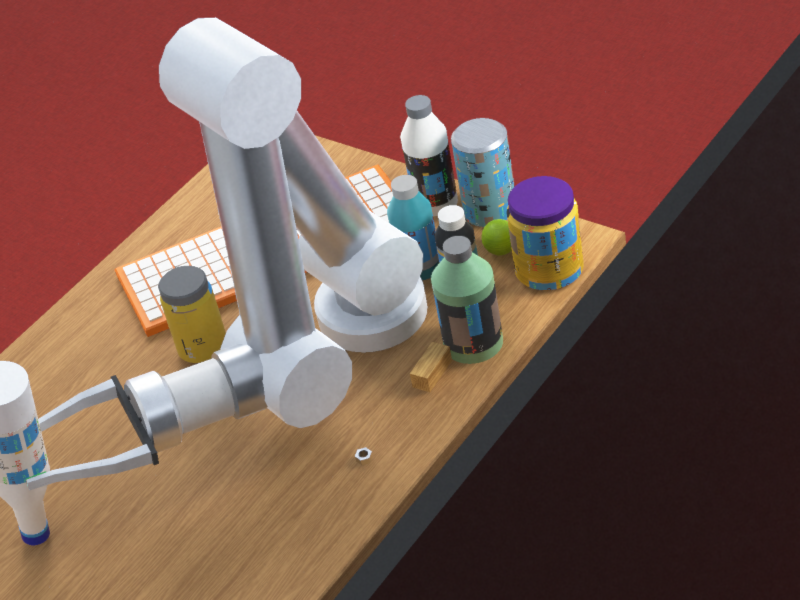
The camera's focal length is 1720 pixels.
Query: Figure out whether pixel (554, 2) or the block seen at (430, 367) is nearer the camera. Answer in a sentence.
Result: The block seen at (430, 367) is nearer the lens.
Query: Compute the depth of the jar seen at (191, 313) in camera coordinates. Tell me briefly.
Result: 1.93 metres from the camera.
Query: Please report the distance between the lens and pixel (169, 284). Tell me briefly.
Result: Roughly 1.93 metres from the viewpoint.
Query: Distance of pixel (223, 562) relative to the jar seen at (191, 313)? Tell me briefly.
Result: ~0.31 metres
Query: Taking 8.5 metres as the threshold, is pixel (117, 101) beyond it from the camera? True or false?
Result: False.
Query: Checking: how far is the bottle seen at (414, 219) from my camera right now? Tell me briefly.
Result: 1.97 metres from the camera.
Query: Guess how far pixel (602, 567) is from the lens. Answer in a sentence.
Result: It's about 1.42 metres away.
